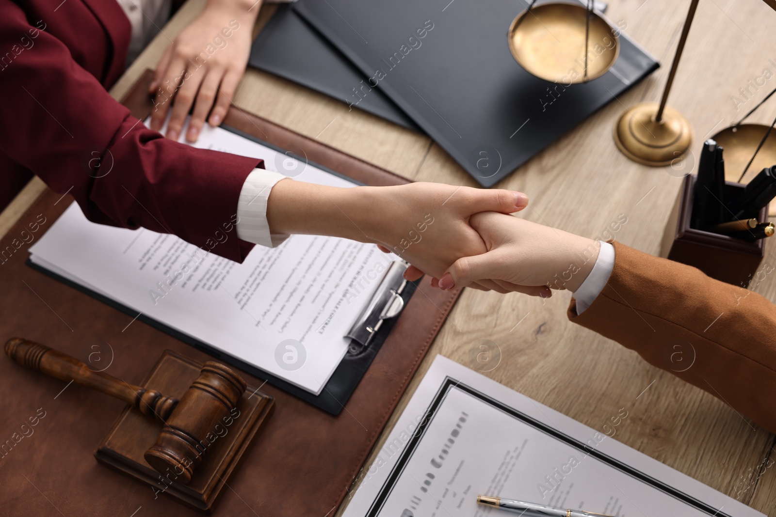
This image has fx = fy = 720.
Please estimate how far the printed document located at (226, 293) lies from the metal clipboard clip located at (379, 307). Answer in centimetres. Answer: approx 14.1 centimetres
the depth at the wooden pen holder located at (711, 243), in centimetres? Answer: That's 56.4 centimetres.
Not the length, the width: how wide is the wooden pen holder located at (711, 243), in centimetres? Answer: That'd be about 8.2 centimetres.
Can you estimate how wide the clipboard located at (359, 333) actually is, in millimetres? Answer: Around 194 millimetres, I'd say.
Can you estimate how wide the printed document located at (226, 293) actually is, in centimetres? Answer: Around 18.9 centimetres, I'd say.
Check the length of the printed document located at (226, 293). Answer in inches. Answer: around 11.9 inches
